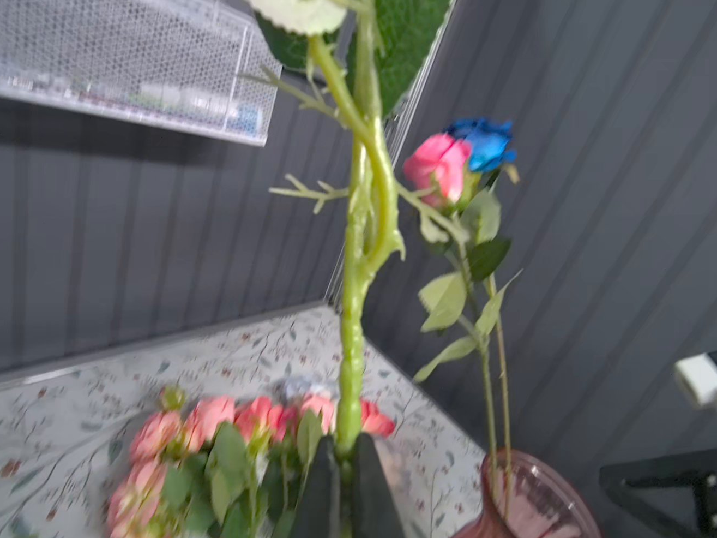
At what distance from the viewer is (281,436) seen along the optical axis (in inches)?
19.39

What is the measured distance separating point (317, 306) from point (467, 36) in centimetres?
60.2

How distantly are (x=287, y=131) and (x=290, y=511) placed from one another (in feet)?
1.63

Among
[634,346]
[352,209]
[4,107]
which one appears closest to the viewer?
[352,209]

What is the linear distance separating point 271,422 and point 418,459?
24.5cm

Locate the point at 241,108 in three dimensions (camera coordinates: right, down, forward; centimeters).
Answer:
(-13.4, -17.3, 40.6)

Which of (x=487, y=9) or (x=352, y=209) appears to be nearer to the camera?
(x=352, y=209)

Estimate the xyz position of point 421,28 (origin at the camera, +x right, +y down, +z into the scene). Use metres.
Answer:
(0.014, -0.049, 0.077)

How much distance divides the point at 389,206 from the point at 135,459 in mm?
437

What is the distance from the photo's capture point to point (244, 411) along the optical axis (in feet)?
1.64

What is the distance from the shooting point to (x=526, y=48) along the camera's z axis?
1.993ft

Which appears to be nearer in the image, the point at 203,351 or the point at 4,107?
the point at 4,107

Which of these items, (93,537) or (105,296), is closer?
(93,537)

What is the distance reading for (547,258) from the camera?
2.042 feet

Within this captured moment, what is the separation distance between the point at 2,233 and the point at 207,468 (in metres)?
0.34

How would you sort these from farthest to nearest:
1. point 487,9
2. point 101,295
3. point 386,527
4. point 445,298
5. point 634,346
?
point 487,9 > point 634,346 > point 101,295 > point 445,298 > point 386,527

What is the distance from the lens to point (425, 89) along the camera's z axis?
731 mm

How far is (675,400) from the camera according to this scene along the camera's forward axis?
53.9cm

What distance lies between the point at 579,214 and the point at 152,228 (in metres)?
0.65

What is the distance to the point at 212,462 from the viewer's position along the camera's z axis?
42.8 cm

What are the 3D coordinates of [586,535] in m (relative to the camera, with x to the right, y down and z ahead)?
(0.180, 0.195, 0.309)

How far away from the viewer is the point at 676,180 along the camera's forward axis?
1.675ft

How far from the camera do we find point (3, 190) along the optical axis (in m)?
0.38
